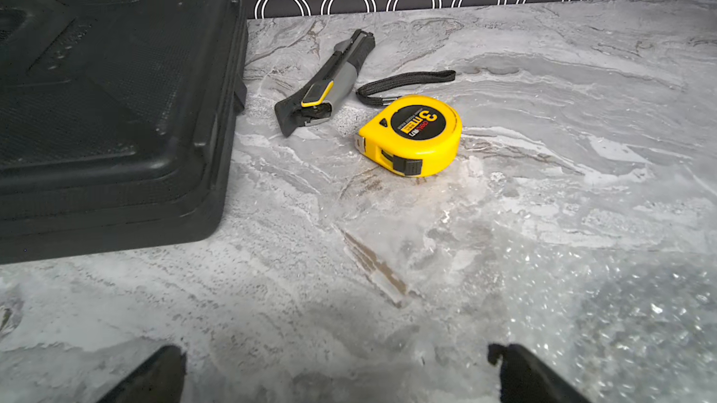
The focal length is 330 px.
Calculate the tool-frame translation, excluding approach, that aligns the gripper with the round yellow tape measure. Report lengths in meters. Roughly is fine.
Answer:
Right: 0.04 metres and up: 0.02 metres.
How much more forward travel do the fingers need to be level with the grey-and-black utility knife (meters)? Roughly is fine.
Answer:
0.18 metres.
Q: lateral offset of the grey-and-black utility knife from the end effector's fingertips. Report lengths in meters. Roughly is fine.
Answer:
Left: 0.02 metres.
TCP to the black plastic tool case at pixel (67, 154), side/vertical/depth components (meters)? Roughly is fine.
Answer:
Left: 0.13 metres, up: 0.03 metres and forward: 0.08 metres.
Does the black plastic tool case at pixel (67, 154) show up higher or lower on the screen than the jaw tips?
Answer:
Higher.
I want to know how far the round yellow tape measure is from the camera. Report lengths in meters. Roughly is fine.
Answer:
0.20 metres.
